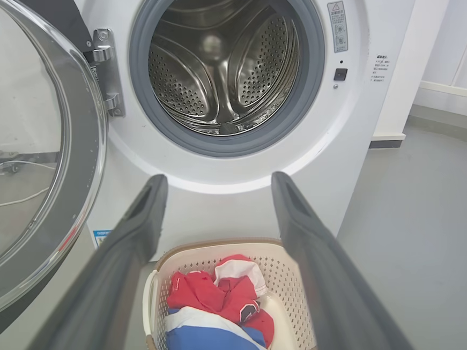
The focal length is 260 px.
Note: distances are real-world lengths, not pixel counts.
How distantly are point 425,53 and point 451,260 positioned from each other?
867 mm

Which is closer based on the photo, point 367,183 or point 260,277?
point 260,277

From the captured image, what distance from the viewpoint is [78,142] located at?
1.036ft

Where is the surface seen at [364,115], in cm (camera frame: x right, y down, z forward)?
(25.8, -11.8, 51.2)

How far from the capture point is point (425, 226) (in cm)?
85.6

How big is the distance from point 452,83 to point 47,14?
6.697ft

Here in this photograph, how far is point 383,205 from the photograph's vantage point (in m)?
0.938

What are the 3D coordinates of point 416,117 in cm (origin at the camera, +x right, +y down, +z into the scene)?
(113.9, -35.8, 159.9)

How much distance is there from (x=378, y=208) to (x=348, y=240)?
22.0 centimetres

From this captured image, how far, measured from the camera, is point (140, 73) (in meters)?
0.433

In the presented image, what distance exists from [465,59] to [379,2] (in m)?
1.583

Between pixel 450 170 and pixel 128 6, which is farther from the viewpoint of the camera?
pixel 450 170

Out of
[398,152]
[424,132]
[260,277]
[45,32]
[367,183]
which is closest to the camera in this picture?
[45,32]

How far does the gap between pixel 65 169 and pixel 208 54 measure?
0.593 metres

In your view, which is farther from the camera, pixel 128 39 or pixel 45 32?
pixel 128 39

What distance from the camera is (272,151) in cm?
54.7

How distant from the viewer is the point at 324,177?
1.924 ft

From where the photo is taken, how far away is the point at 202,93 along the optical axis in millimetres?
834

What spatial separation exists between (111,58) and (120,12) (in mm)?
71

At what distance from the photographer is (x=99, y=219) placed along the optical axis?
56.1 cm

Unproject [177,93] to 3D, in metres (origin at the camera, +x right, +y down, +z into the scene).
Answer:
(-0.179, -0.260, 0.823)

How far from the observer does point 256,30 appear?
2.504ft

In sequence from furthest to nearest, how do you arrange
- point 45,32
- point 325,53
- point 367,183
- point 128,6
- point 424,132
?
point 424,132
point 367,183
point 325,53
point 128,6
point 45,32
